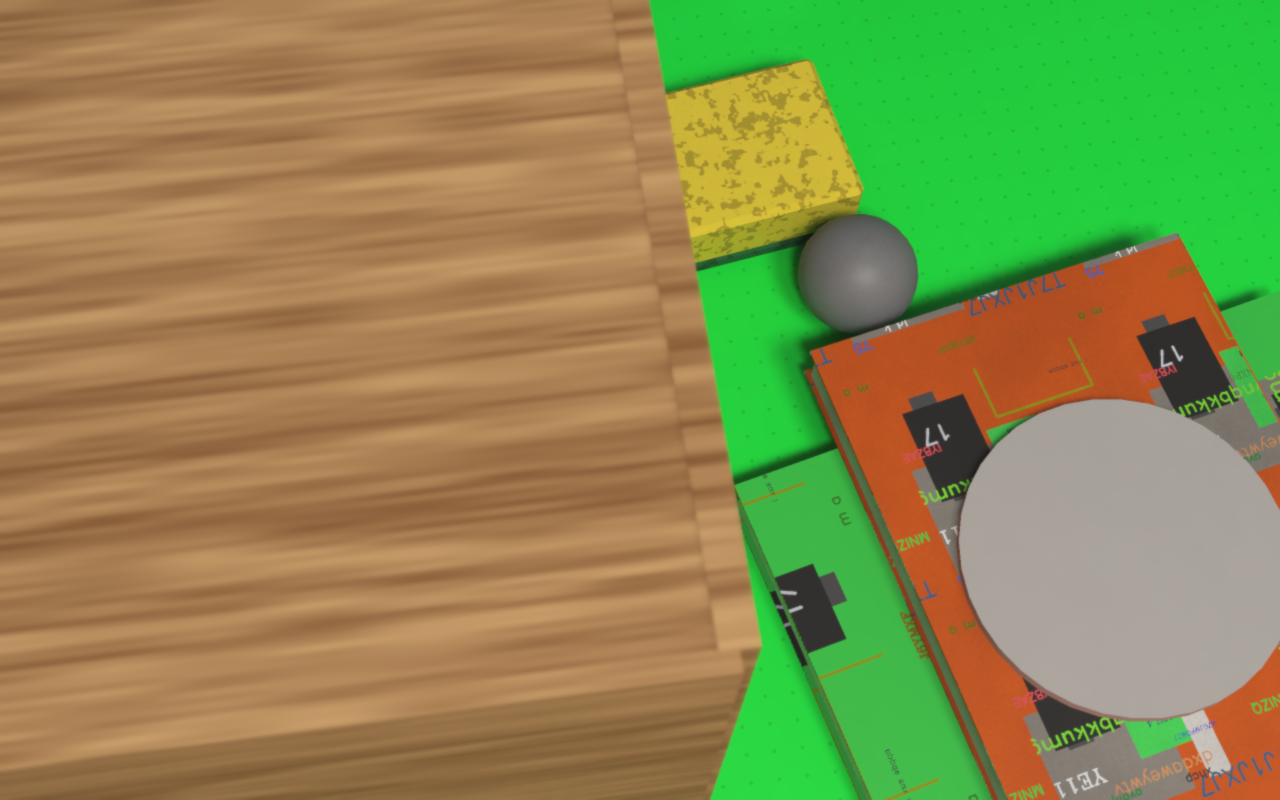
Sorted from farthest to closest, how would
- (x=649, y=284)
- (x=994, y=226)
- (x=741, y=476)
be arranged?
1. (x=994, y=226)
2. (x=741, y=476)
3. (x=649, y=284)

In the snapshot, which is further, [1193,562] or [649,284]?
[1193,562]

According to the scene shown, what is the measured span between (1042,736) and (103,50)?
1.161 feet

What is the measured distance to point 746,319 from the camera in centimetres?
65.0

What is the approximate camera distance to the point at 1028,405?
1.988 ft

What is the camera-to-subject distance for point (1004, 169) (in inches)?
26.68

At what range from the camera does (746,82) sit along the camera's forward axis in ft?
2.145

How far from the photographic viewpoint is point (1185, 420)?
60.1 centimetres

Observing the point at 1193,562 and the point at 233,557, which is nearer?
the point at 233,557

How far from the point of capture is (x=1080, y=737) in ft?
1.849

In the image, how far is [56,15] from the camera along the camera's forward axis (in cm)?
32.9

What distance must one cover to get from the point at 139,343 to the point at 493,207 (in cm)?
6.1

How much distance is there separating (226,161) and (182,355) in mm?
36

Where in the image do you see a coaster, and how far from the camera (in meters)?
(1123,560), 0.582 meters

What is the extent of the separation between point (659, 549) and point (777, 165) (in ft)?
1.194

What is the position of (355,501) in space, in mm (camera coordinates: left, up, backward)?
(44, -16, -296)

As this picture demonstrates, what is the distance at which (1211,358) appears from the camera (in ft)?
2.018

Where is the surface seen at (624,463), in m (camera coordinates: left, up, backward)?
(0.002, -0.010, -0.300)
